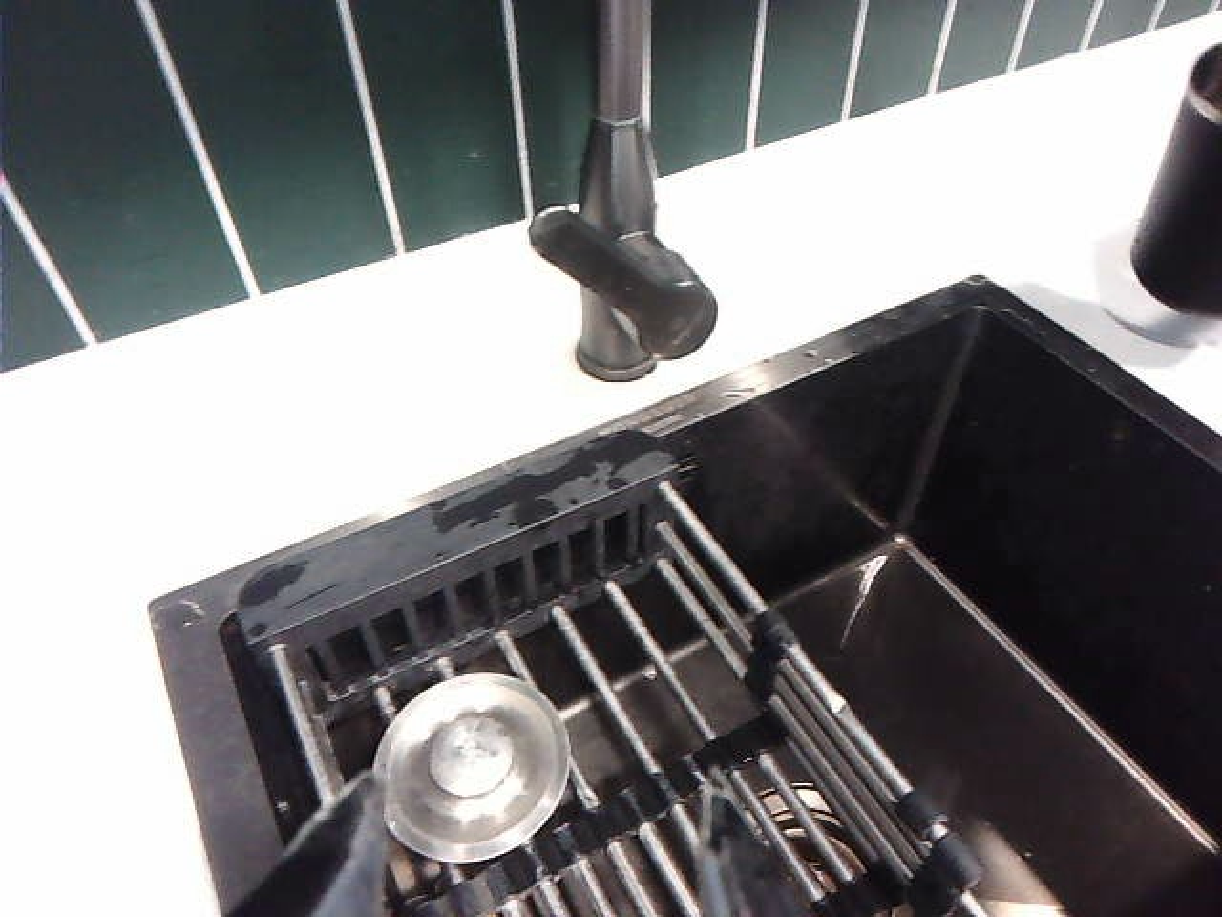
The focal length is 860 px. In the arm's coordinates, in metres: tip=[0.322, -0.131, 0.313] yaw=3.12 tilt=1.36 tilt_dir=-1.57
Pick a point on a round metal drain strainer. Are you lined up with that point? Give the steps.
Round metal drain strainer: at (472, 759)
Spot straight below the gripper: below the image
Offset right in the image ≈ -0.076 m
Offset up in the image ≈ 0.152 m
Image right, in the arm's axes = (cos(yaw), sin(yaw)) = (cos(3.12), sin(3.12)) = (-1.000, 0.022)
Image up, in the arm's axes = (-sin(yaw), cos(yaw)) = (-0.022, -1.000)
Move = offset right × image right + offset up × image up = -0.076 × (-1.000, 0.022) + 0.152 × (-0.022, -1.000) = (0.073, -0.154) m
Goal = tip + move = (0.322, -0.131) + (0.073, -0.154) = (0.395, -0.285) m
Distance to move = √(0.073² + (-0.154)²) = 0.170 m
Lined up (within 0.02 m)? 0.170 ≥ 0.02, so no
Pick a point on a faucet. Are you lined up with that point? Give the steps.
Faucet: at (646, 306)
Spot straight below the gripper: below the image
Offset right in the image ≈ 0.006 m
Offset up in the image ≈ 0.283 m
Image right, in the arm's axes = (cos(yaw), sin(yaw)) = (cos(3.12), sin(3.12)) = (-1.000, 0.022)
Image up, in the arm's axes = (-sin(yaw), cos(yaw)) = (-0.022, -1.000)
Move = offset right × image right + offset up × image up = 0.006 × (-1.000, 0.022) + 0.283 × (-0.022, -1.000) = (-0.012, -0.283) m
Goal = tip + move = (0.322, -0.131) + (-0.012, -0.283) = (0.310, -0.414) m
Distance to move = √((-0.012)² + (-0.283)²) = 0.283 m
Lined up (within 0.02 m)? 0.283 ≥ 0.02, so no
